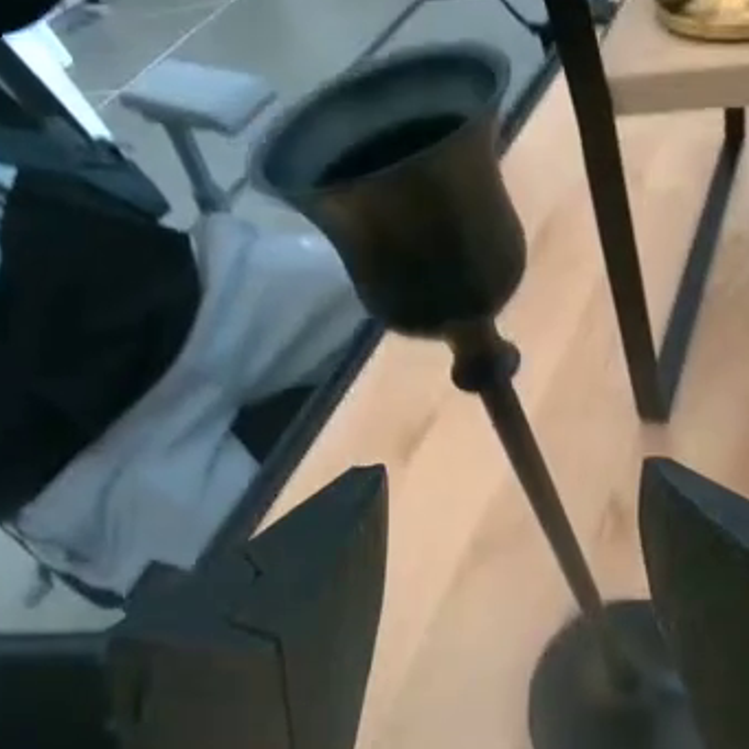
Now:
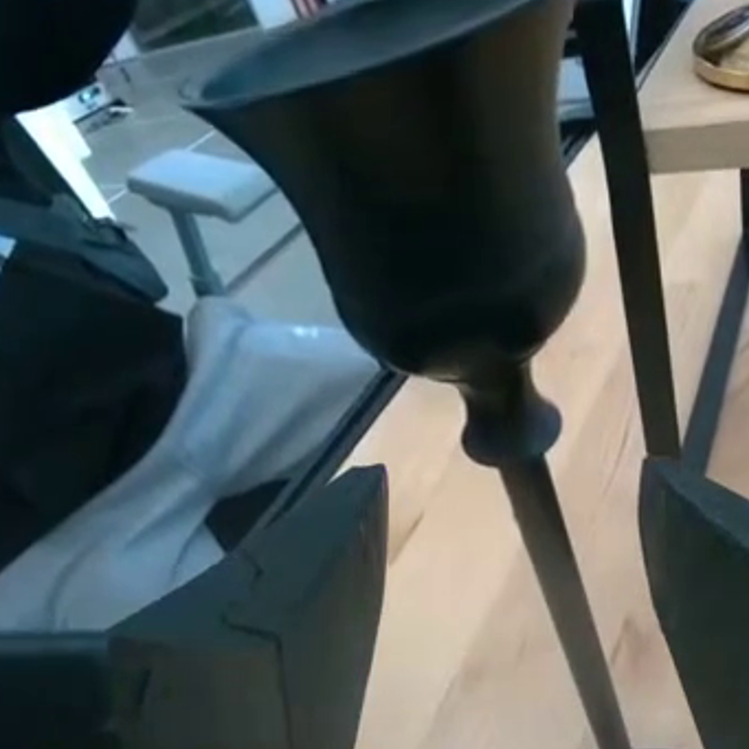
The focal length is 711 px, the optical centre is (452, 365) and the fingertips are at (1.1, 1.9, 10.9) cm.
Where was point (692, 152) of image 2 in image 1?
[654, 97]
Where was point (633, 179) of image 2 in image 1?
[599, 124]
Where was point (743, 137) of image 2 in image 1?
[699, 83]
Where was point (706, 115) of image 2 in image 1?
[664, 62]
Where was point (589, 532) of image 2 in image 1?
[582, 424]
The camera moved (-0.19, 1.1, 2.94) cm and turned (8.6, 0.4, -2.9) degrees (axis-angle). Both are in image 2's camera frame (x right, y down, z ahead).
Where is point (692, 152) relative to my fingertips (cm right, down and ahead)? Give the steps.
Match in image 1: (654, 97)
Lens distortion: small
Corrected for the turn = (654, 97) rotated by (-8.6, -0.4, 2.9) degrees = (650, 223)
Shift in y = 223 - 152 = 71 px
Pixels from centre = 223 - 365 = -142 px
Depth = (focal length * move down - pixels from centre * move ahead) / shift = (711 * 1.1 - (-142) * 2.94) / 71 = (782.1 - (-417.48)) / 71 = 1199.58 / 71 = 16.9 cm
Right of the camera = (x - centre x) * depth / focal length = (692 - 452) * 16.9 / 711 = 5.7 cm
Down from the camera = (y - centre y) * depth / focal length = (152 - 365) * 16.9 / 711 = -5.1 cm
From the fingertips = (right, down, depth) - fingertips = (5.7, -5.1, 16.9) - (1.1, 1.9, 10.9) = (4.6, -7.0, 6.0) cm
Is that point where the fingertips would close? no
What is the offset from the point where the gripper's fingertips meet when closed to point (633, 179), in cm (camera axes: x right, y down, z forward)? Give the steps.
Match in image 1: (599, 124)
Lens distortion: small
Corrected for the turn = (599, 124) rotated by (-8.6, -0.4, 2.9) degrees = (597, 245)
Shift in y = 245 - 179 = 66 px
Pixels from centre = 245 - 365 = -120 px
Depth = (focal length * move down - pixels from centre * move ahead) / shift = (711 * 1.1 - (-120) * 2.94) / 66 = (782.1 - (-352.8)) / 66 = 1134.9 / 66 = 17.2 cm
Right of the camera = (x - centre x) * depth / focal length = (633 - 452) * 17.2 / 711 = 4.4 cm
Down from the camera = (y - centre y) * depth / focal length = (179 - 365) * 17.2 / 711 = -4.5 cm
From the fingertips = (right, down, depth) - fingertips = (4.4, -4.5, 17.2) - (1.1, 1.9, 10.9) = (3.3, -6.4, 6.3) cm
Is that point where the fingertips would close? no
